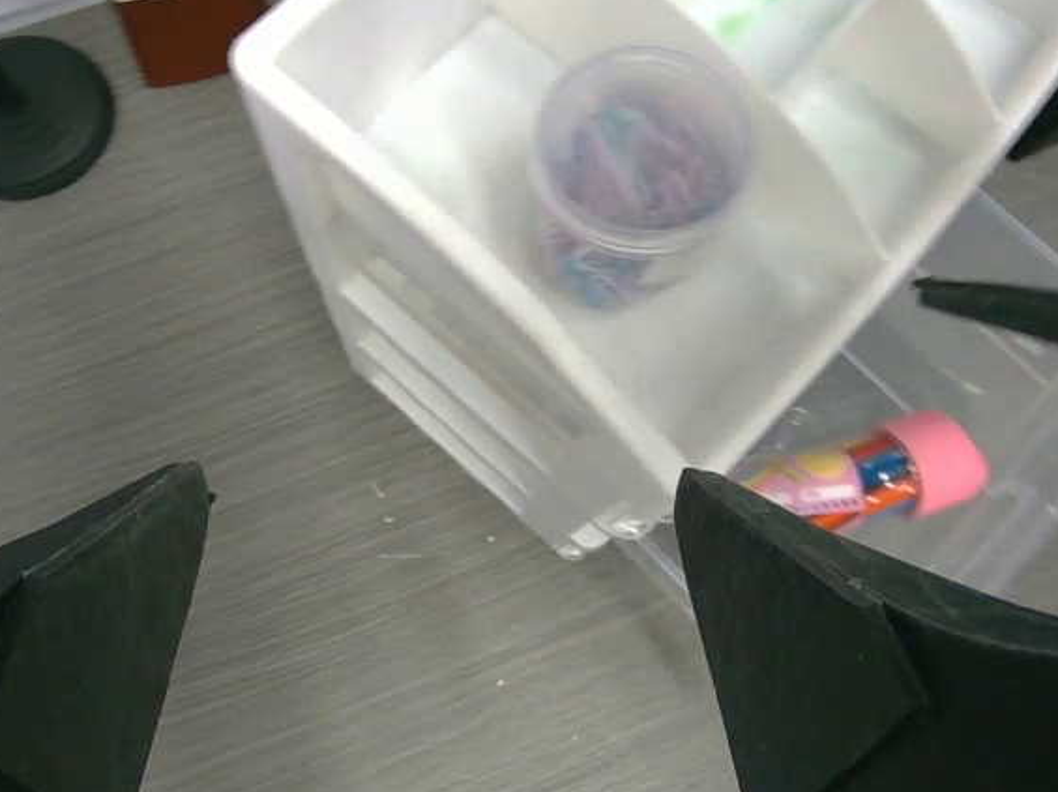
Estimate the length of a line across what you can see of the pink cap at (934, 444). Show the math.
Physical size ~ 4.0 cm
Edge pixels: (922, 412), (956, 504)
Size in pixels = sqrt((956 - 922)**2 + (504 - 412)**2) = 98 px
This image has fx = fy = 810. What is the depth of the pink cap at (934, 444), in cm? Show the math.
Depth = focal length * physical size / size in pixels = 810 * 4.0 / 98 = 33.1 cm
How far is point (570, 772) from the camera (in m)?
0.404
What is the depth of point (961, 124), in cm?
25.8
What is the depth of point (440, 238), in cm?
19.6
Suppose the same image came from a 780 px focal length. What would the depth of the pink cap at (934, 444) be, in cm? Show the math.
Depth = focal length * physical size / size in pixels = 780 * 4.0 / 98 = 31.8 cm
